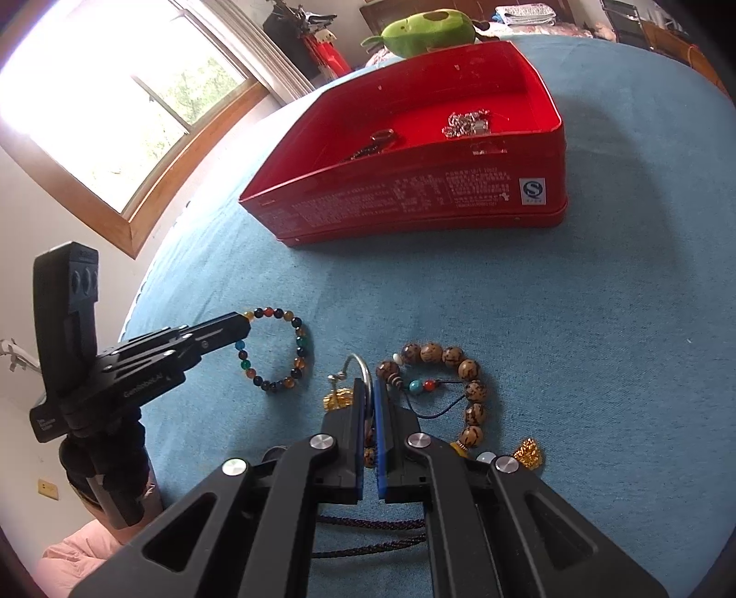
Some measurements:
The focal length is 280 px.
Operator: depth of point (193, 472)
Robot: 8.1 inches.
Operator: Let me check the distance from point (162, 161) to point (250, 300).
Robot: 63.7 inches.
Operator: Work out whether point (245, 450) or point (493, 149) is the more distant one.
Robot: Point (245, 450).
Operator: Along the viewing direction, how far away is point (566, 370)?
Robot: 4.4 inches.
